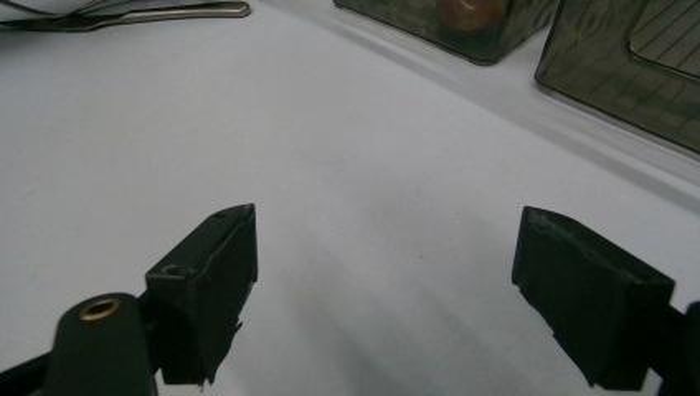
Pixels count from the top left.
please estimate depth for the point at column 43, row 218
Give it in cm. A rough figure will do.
18

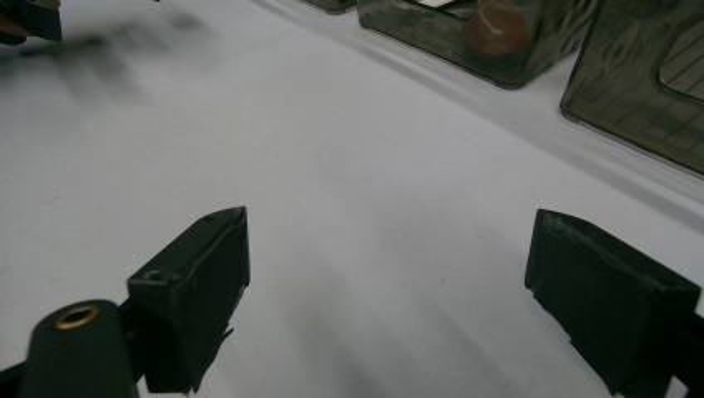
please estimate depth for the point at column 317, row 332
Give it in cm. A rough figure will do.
13

